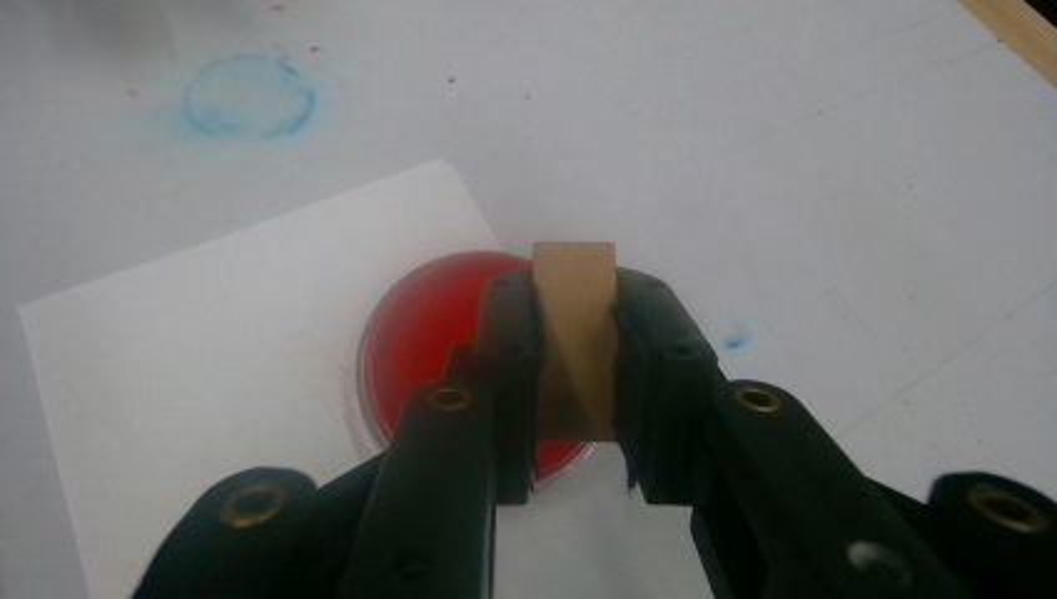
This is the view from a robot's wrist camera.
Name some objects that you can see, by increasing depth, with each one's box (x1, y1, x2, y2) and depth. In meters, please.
white paper sheet: [20, 162, 496, 597], 0.162 m
red round dish: [361, 252, 586, 479], 0.168 m

